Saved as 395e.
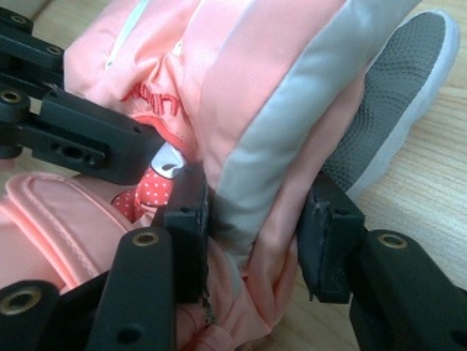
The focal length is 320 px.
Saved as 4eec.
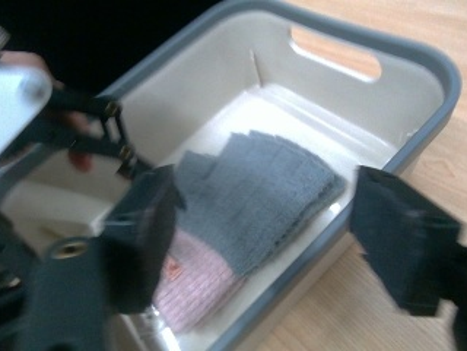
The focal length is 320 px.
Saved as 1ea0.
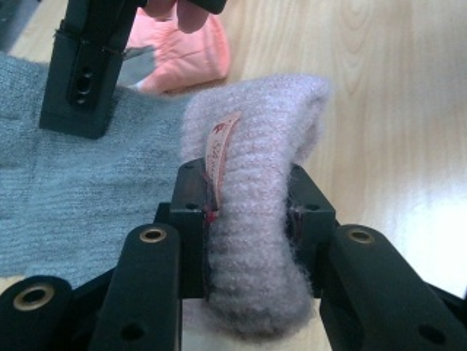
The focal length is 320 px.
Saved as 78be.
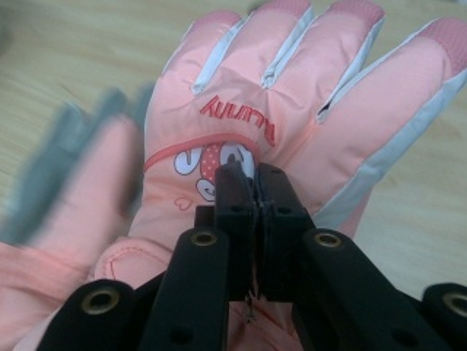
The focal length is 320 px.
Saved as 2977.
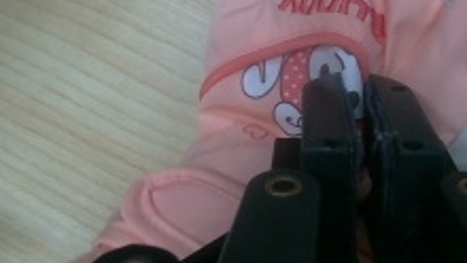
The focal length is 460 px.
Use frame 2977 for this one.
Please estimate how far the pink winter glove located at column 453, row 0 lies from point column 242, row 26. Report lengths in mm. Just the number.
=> 59
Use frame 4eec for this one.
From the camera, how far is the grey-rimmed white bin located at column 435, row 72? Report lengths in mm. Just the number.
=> 174
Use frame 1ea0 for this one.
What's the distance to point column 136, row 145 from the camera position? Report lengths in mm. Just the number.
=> 124
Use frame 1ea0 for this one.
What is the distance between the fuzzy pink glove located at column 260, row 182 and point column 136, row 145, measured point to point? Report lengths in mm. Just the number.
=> 61
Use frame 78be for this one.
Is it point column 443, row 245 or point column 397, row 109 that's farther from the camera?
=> point column 443, row 245
